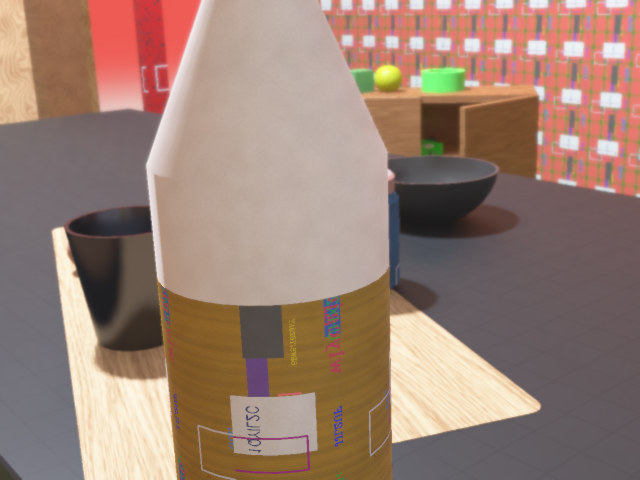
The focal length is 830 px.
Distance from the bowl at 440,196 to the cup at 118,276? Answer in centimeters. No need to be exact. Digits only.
37

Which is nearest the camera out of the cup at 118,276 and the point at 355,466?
point at 355,466

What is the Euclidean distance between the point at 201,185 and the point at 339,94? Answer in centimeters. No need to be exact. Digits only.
5

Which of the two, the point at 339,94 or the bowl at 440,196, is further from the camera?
bowl at 440,196

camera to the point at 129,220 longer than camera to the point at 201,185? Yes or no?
Yes

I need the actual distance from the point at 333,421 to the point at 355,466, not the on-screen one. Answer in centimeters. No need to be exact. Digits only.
2

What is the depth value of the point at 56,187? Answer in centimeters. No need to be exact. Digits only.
111

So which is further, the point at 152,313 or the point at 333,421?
point at 152,313

